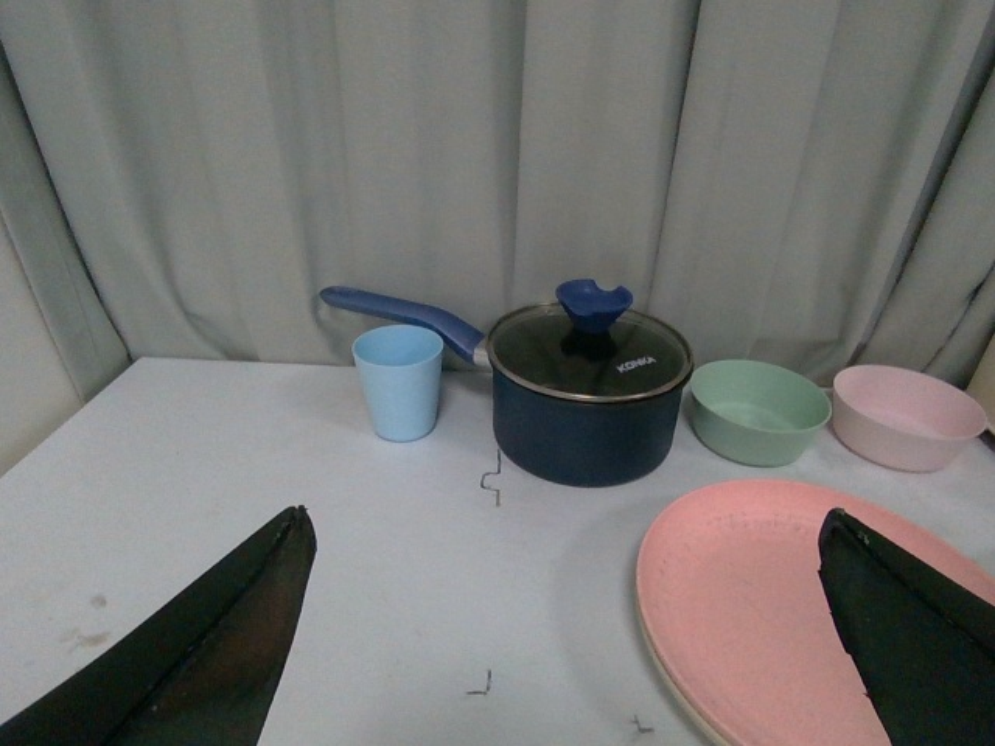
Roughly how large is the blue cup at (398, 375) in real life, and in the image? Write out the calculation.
Actual size ~ 10.2 cm
Edge pixels: (398, 325), (398, 440)
Size in pixels = 440 - 325 = 115 px
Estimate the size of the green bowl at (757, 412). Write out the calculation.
Actual size ~ 11.6 cm
Edge pixels: (692, 413), (829, 413)
Size in pixels = 829 - 692 = 137 px
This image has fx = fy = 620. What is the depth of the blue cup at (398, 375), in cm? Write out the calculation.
Depth = focal length * actual size / size in pixels = 620 * 10.2 / 115 = 55.0 cm
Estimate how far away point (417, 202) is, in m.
0.534
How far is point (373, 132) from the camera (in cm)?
50.1
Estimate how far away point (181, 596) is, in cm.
7.7
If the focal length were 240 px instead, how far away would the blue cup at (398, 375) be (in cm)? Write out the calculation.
Depth = focal length * actual size / size in pixels = 240 * 10.2 / 115 = 21.3 cm
